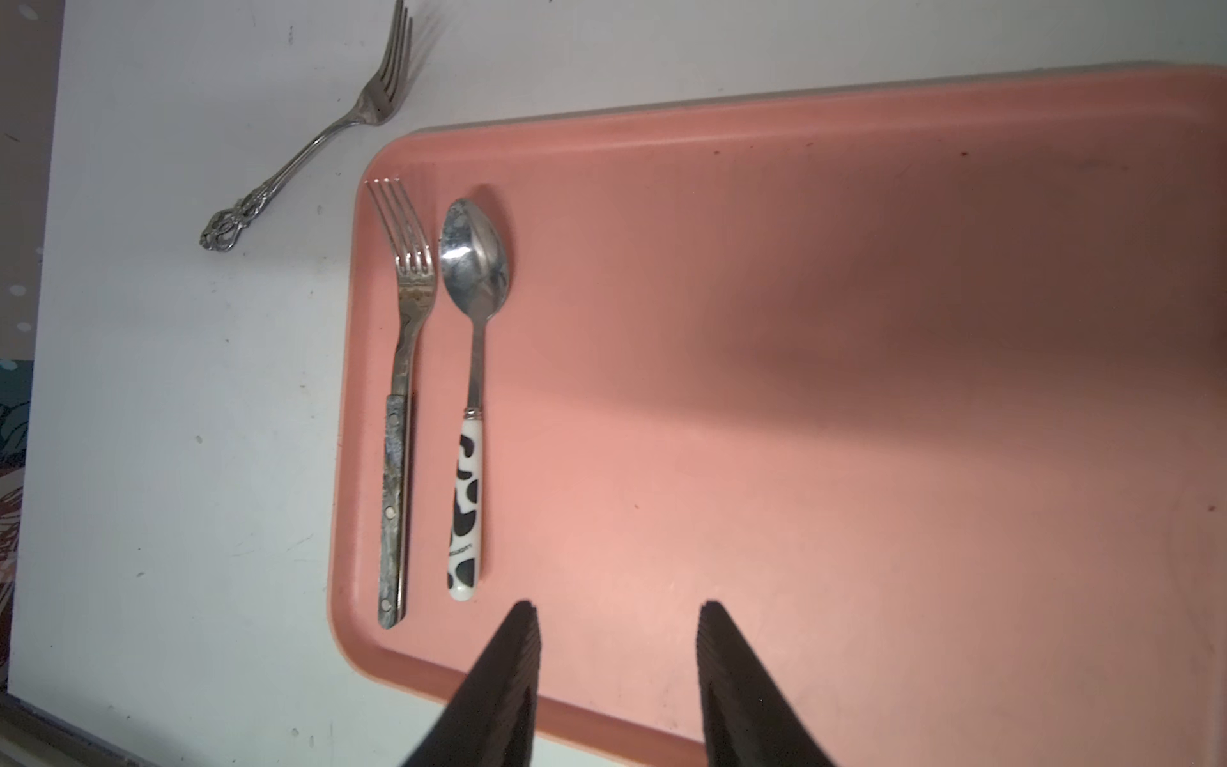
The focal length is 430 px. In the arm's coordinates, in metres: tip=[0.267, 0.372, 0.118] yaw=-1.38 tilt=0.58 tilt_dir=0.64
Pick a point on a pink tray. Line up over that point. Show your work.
Pink tray: at (858, 365)
Spot straight below the gripper: (680, 511)
Error right in the picture ≈ 0.074 m
Error up in the picture ≈ 0.061 m
Picture right, in the arm's axes = (cos(yaw), sin(yaw)) = (cos(-1.38), sin(-1.38)) = (0.190, -0.982)
Picture up, in the arm's axes = (-sin(yaw), cos(yaw)) = (0.982, 0.190)
Move = error right · picture right + error up · picture up = 0.074 · (0.190, -0.982) + 0.061 · (0.982, 0.190) = (0.074, -0.061) m
New position = tip + move = (0.267, 0.372) + (0.074, -0.061) = (0.341, 0.311) m
Distance to move = √(0.074² + (-0.061)²) = 0.096 m
Lined up already (within 0.02 m)? 0.096 ≥ 0.02, so no
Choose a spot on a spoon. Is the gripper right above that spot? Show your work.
Spoon: at (475, 270)
Spot straight below the gripper: (680, 511)
Error right in the picture ≈ -0.101 m
Error up in the picture ≈ 0.107 m
Picture right, in the arm's axes = (cos(yaw), sin(yaw)) = (cos(-1.38), sin(-1.38)) = (0.190, -0.982)
Picture up, in the arm's axes = (-sin(yaw), cos(yaw)) = (0.982, 0.190)
Move = error right · picture right + error up · picture up = -0.101 · (0.190, -0.982) + 0.107 · (0.982, 0.190) = (0.086, 0.120) m
New position = tip + move = (0.267, 0.372) + (0.086, 0.120) = (0.353, 0.492) m
Distance to move = √(0.086² + 0.120²) = 0.148 m
Lined up (within 0.02 m)? 0.148 ≥ 0.02, so no
